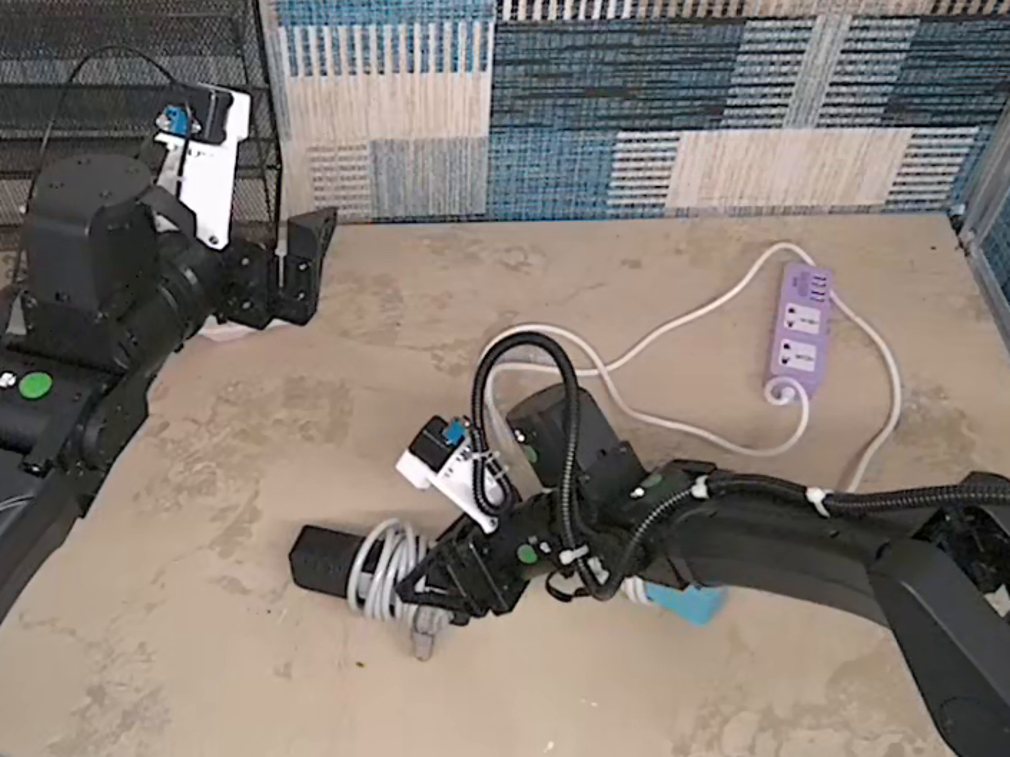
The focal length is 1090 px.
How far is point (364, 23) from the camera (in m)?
1.074
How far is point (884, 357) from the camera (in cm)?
109.9
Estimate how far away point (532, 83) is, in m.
1.132
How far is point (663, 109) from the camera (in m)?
1.159
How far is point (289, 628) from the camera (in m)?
0.940
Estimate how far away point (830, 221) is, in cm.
125.1
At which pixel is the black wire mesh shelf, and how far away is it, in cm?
(9, 60), 110.2 cm
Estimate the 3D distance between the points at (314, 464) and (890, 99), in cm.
71.7
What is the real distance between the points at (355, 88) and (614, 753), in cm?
68.5
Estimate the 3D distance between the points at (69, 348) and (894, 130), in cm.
96.5
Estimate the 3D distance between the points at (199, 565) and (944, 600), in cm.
65.4
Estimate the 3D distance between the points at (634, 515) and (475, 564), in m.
0.147
